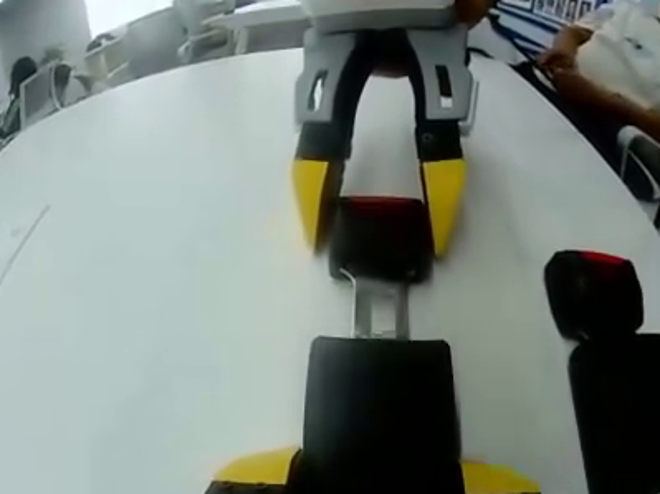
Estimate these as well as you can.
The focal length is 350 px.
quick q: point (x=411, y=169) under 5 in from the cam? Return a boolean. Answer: false
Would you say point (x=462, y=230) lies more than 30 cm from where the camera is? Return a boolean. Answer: false
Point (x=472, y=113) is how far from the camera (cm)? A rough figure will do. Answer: about 17 cm
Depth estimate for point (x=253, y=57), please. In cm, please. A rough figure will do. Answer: about 58 cm
